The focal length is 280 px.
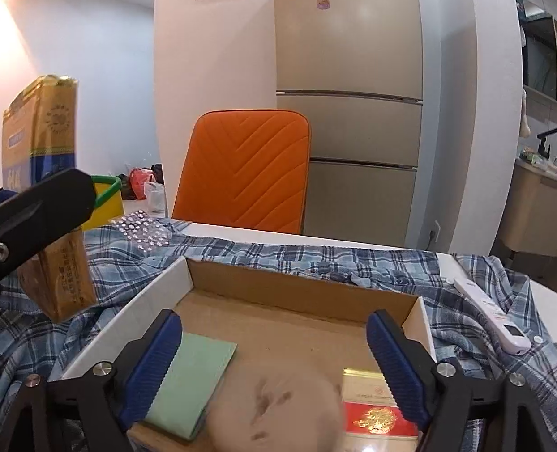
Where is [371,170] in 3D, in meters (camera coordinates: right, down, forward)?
(0.334, -0.201, 0.935)

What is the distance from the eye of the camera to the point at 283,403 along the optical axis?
0.492 ft

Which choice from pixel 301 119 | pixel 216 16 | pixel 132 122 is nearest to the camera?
pixel 301 119

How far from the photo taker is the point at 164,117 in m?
1.554

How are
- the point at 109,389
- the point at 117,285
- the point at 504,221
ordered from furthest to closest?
the point at 504,221
the point at 117,285
the point at 109,389

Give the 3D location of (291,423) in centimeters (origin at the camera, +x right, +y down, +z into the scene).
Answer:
(0.9, 12.0, 13.6)

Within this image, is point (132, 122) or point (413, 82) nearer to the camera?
point (413, 82)

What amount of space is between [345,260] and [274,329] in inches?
5.68

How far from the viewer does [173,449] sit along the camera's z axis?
0.409ft

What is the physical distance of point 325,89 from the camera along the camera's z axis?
2.798 feet

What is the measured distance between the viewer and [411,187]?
0.923 meters

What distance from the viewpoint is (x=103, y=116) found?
2.285 m

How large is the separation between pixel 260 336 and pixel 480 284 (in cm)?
28.0

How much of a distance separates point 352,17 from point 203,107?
40.73 inches

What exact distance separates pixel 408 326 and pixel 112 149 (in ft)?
10.313

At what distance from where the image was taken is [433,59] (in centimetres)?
109.1

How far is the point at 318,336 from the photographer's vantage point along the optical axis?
23.1 cm

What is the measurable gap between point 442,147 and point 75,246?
1.498m

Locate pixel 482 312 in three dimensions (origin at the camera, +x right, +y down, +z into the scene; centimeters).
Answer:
(20.7, 8.5, 21.1)

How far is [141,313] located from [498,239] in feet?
4.904

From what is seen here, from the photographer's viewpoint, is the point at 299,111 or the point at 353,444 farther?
the point at 299,111

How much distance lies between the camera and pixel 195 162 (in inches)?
26.15

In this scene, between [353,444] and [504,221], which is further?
[504,221]
